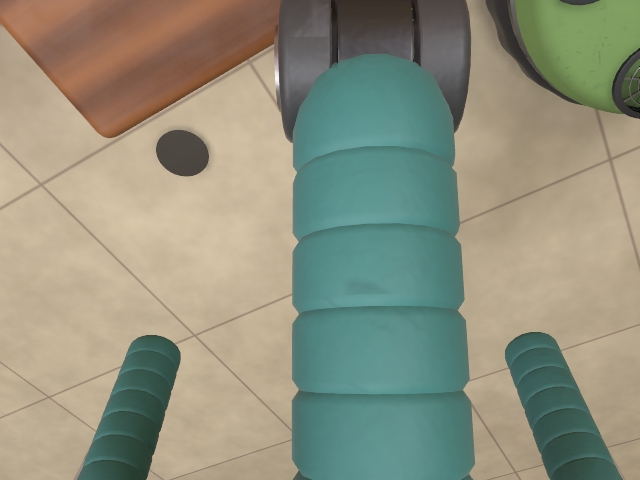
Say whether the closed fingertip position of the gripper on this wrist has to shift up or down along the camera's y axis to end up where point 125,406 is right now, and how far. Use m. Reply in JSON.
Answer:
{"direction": "down", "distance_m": 0.033}

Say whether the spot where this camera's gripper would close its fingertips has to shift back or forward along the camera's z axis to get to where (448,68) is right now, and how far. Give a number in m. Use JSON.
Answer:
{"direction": "back", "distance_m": 0.086}

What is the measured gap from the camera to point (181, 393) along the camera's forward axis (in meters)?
1.793

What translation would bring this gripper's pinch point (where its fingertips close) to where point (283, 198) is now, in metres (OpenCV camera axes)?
(-0.094, -0.107, 1.204)

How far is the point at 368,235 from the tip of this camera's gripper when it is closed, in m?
0.092

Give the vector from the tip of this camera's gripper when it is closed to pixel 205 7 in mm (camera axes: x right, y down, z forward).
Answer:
(-82, -160, 234)

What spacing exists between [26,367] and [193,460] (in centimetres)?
69.1

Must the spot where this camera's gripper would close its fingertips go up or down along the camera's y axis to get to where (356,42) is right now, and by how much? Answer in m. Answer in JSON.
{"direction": "up", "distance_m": 0.021}

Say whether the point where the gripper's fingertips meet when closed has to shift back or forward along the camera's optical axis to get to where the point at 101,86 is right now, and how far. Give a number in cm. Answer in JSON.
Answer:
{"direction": "forward", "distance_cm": 26.7}

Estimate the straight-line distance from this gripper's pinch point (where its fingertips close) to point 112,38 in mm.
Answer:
322

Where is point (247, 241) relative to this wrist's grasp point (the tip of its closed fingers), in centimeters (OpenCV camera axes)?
(-19.3, -0.2, 128.3)

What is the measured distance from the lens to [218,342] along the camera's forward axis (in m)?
1.645

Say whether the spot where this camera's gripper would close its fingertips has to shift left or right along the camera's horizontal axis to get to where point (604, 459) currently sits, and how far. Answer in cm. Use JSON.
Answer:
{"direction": "right", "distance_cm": 5.4}

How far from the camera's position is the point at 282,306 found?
1554 millimetres

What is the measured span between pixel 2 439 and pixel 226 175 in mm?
1416

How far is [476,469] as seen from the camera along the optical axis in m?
2.066

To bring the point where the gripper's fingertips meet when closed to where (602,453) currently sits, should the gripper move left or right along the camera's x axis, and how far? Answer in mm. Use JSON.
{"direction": "right", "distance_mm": 54}

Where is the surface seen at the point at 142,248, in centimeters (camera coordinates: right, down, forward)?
(-46.3, 2.2, 142.9)

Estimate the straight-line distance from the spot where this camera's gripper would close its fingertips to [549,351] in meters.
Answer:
0.057

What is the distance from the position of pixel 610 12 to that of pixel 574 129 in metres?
0.411
